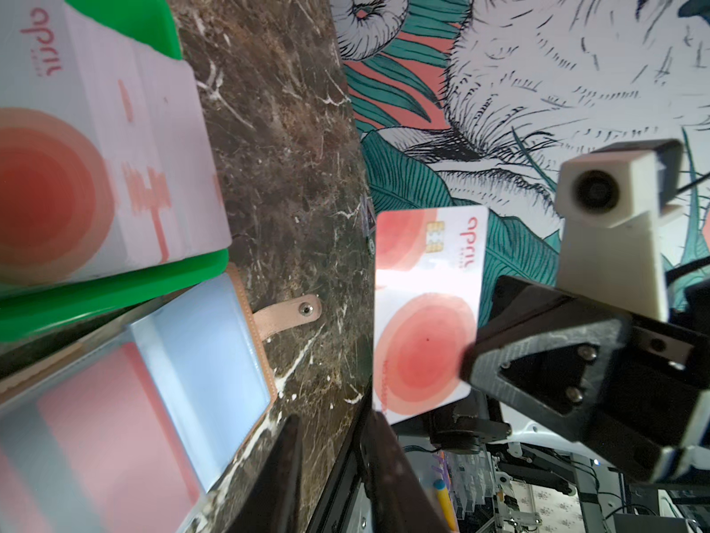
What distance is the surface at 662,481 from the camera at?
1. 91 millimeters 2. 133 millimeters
2.
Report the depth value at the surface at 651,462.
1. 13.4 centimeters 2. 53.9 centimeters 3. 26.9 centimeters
1.
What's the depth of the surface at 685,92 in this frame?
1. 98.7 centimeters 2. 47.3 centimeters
2.
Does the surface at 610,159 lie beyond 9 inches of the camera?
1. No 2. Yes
1.
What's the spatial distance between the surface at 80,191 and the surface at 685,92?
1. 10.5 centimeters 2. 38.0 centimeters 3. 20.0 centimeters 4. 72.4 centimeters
4.
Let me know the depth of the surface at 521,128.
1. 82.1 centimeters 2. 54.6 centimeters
2.
